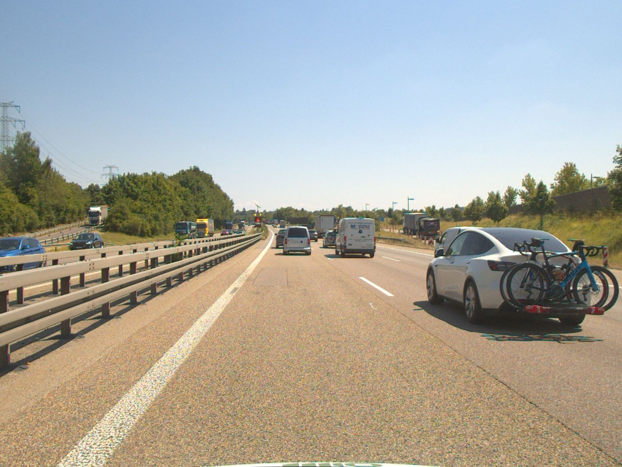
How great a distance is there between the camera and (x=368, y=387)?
6.30 meters

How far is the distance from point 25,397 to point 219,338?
11.5 feet

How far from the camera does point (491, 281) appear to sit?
994cm

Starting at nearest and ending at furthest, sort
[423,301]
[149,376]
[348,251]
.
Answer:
[149,376] < [423,301] < [348,251]

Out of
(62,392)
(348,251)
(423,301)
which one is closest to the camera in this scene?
(62,392)

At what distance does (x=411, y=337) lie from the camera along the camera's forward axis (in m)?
9.27

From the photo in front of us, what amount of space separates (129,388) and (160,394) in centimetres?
42

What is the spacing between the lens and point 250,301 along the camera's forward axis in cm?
1385

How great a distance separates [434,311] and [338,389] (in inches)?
250

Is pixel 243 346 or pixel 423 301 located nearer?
pixel 243 346

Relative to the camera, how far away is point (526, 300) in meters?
9.33

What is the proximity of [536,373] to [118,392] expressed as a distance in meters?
4.45

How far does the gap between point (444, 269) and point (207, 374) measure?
7148 mm

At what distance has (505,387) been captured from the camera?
251 inches

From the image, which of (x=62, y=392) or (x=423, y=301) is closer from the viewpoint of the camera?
(x=62, y=392)

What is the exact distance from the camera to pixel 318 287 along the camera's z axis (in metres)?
17.6

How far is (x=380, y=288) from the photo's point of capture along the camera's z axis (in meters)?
17.8

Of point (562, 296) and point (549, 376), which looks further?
point (562, 296)

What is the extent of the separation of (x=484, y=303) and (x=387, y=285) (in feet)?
26.6

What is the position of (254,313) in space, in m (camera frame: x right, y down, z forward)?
(-1.06, 1.43, 11.82)

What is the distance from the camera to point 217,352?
803 centimetres

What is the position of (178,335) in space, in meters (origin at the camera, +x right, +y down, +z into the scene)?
(-1.95, 1.43, 9.22)

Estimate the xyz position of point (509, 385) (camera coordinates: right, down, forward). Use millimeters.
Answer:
(2020, 1470, 6432)
